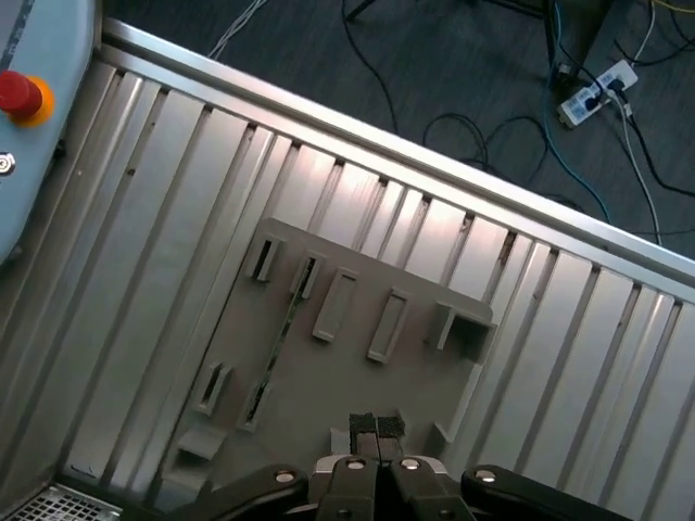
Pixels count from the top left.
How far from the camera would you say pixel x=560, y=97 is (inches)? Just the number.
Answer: 48.7
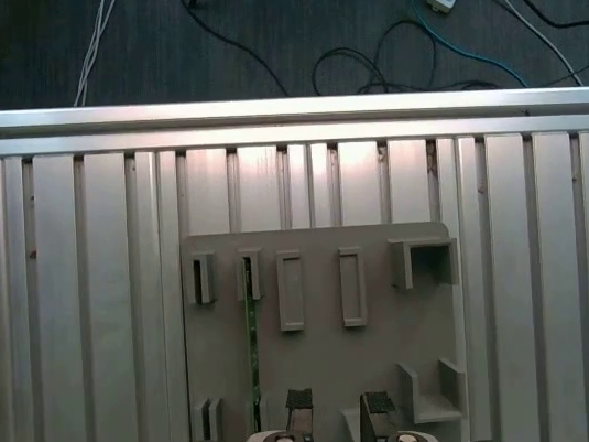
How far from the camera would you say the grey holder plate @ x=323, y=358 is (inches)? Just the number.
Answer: 13.0
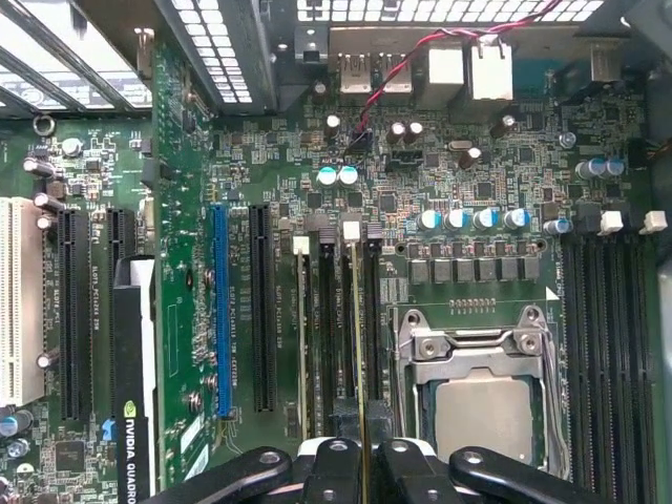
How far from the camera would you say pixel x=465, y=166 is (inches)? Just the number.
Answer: 7.5
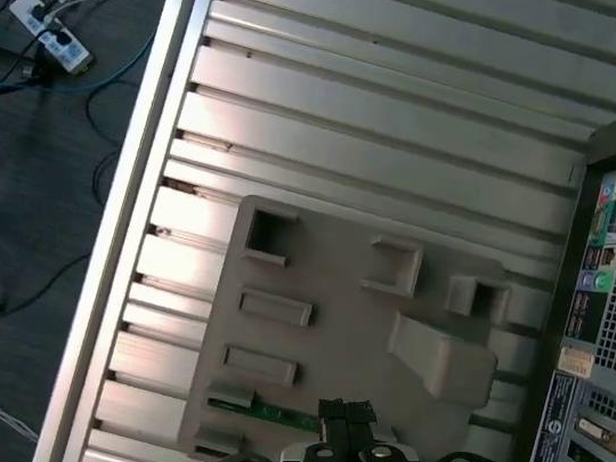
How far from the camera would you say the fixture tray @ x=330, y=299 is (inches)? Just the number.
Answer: 13.8
